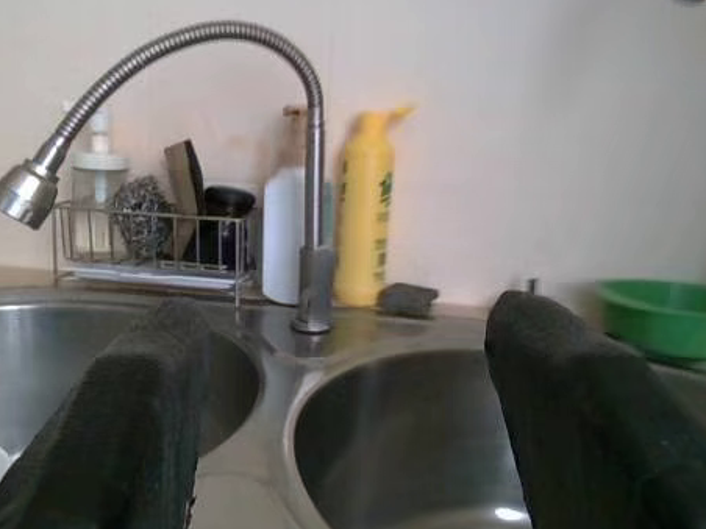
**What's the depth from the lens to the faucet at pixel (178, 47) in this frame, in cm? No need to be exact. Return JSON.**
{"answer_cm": 48}

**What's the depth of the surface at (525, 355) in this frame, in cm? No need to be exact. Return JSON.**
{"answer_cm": 9}

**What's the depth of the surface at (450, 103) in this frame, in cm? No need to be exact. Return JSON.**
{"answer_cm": 63}

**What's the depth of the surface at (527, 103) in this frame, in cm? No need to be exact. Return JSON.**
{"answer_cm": 63}

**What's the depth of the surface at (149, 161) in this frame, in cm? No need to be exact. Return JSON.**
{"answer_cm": 67}

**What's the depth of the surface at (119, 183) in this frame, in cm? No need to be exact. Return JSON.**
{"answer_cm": 65}

